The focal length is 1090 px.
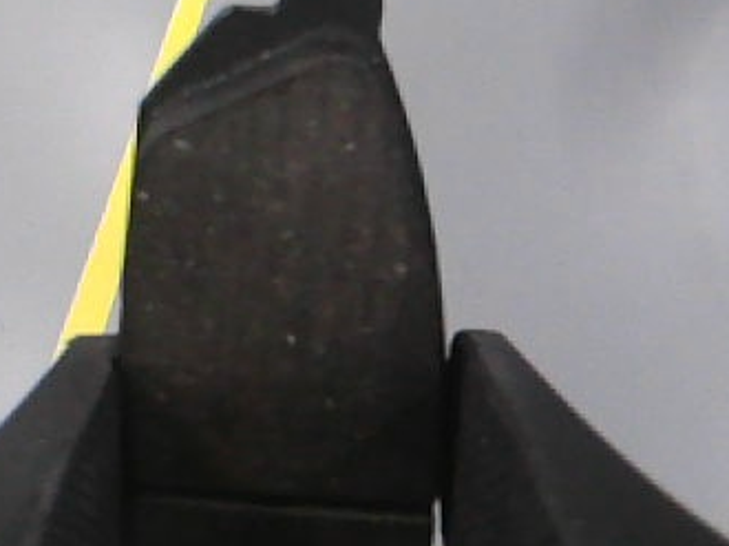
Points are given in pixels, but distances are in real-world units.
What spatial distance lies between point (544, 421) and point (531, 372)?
0.134 ft

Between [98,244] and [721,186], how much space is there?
923 millimetres

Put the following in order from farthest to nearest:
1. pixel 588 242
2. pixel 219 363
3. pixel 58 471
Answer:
1. pixel 588 242
2. pixel 219 363
3. pixel 58 471

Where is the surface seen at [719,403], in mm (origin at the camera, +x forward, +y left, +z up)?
(1402, -431, -155)

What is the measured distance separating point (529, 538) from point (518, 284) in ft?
4.73

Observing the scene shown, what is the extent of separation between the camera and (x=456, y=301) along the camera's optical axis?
1486mm

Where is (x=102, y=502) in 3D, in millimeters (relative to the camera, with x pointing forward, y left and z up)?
(100, 24, -21)

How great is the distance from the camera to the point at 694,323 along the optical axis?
4.875 feet

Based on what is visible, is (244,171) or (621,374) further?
(621,374)

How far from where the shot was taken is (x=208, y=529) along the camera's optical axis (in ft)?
0.48

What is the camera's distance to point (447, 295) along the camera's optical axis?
149.6cm

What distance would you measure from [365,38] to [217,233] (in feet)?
0.10

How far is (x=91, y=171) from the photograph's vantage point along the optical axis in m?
1.62

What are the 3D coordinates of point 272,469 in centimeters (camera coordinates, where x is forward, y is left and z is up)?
(14.0, 1.2, -2.4)

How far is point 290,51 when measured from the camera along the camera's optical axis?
132mm

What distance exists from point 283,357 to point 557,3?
6.460 feet

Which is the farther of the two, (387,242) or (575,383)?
(575,383)

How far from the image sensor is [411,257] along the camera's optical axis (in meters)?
0.13

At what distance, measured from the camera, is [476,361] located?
11.1cm

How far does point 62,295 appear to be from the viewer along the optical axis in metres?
1.45

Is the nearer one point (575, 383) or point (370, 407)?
point (370, 407)

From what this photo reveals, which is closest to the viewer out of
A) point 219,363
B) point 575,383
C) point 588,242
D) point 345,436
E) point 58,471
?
point 58,471

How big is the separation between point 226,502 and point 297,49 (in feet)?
0.20
